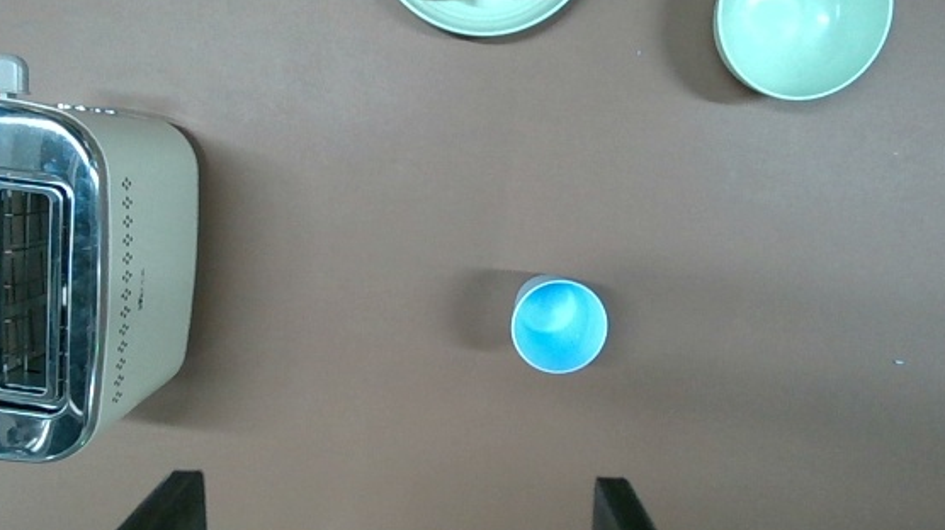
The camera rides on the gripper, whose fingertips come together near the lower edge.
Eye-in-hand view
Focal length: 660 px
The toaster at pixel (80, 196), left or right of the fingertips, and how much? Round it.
23cm left.

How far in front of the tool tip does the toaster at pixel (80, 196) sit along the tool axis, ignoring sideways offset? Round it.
27cm.

